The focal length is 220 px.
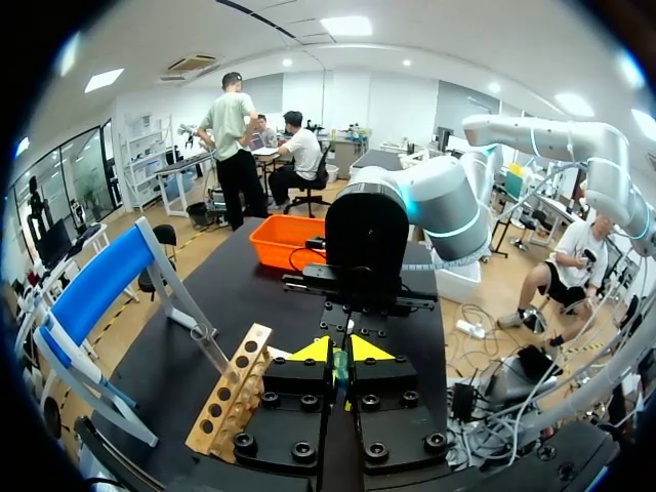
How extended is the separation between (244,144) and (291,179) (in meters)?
0.855

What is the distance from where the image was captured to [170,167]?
7.276 feet

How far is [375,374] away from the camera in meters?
0.075

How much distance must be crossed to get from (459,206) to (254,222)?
28.39 inches

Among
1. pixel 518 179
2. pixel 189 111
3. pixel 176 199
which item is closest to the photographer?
pixel 518 179

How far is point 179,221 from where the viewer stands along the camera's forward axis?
7.972 feet

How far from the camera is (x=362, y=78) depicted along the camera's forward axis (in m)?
3.673

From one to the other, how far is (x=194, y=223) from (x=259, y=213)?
1.037 meters

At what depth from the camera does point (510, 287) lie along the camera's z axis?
1682 millimetres

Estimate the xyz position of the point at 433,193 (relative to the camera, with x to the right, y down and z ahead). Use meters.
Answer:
(0.125, -0.084, 0.261)

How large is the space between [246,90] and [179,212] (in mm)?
4148

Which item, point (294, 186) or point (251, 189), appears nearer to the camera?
point (251, 189)

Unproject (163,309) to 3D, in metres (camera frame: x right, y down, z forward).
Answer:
(-0.456, 0.136, 0.419)

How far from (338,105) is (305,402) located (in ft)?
17.883

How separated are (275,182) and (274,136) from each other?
779 millimetres

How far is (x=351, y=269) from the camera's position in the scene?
0.187 meters

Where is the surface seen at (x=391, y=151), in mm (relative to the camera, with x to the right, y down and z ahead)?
(884, -1785, 3302)

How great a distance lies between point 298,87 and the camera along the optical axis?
4.079m

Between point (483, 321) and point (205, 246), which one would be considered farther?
point (205, 246)

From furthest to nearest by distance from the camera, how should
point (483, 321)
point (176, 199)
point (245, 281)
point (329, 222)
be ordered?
1. point (176, 199)
2. point (483, 321)
3. point (245, 281)
4. point (329, 222)

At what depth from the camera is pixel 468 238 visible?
0.953 ft

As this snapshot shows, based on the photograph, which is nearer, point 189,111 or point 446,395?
point 446,395

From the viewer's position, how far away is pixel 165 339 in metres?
0.353
